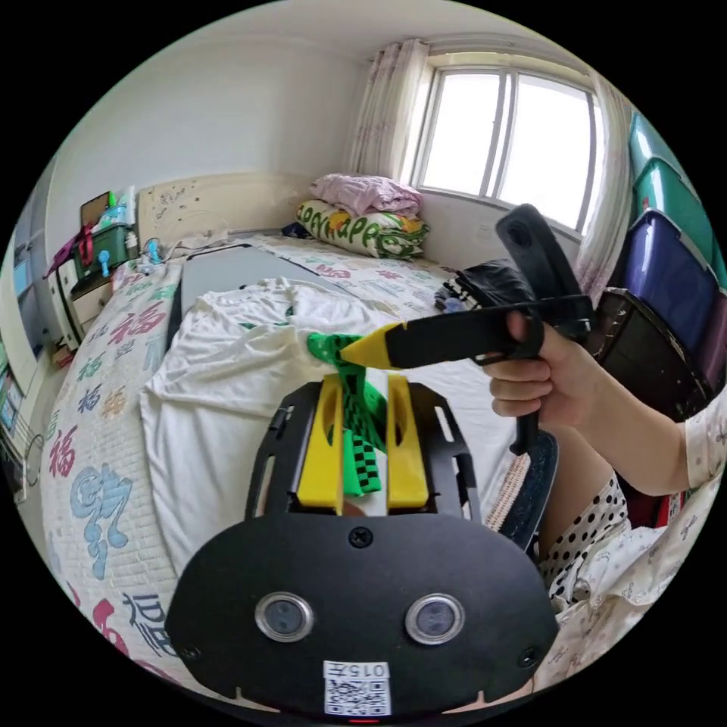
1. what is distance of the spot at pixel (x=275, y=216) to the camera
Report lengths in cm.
roughly 214.4 cm
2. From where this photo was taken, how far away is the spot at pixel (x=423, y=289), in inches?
roughly 44.9 in
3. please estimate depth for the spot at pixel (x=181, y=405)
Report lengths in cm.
roughly 33.3 cm
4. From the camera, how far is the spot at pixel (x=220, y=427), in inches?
roughly 12.6 in
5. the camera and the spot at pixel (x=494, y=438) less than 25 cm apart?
no
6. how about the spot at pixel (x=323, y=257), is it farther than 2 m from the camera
no
